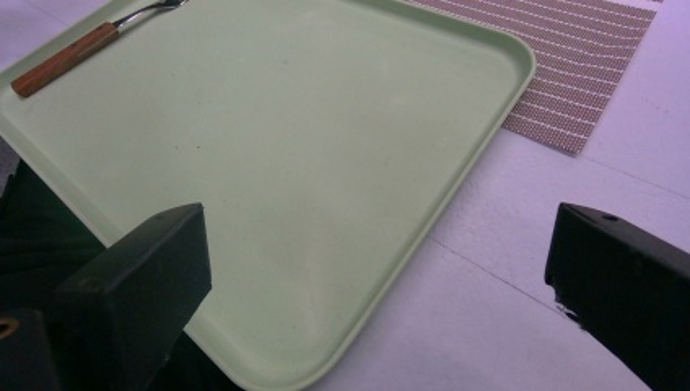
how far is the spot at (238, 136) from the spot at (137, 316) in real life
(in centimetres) Best guess: 19.5 cm.
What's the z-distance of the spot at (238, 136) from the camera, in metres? Depth: 0.245 m.
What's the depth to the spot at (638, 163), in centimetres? Looks like 19.5 cm.
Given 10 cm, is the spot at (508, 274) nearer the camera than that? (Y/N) N
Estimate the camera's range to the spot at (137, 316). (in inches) About 2.5 in.
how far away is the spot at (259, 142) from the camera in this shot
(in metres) 0.239 m, roughly.
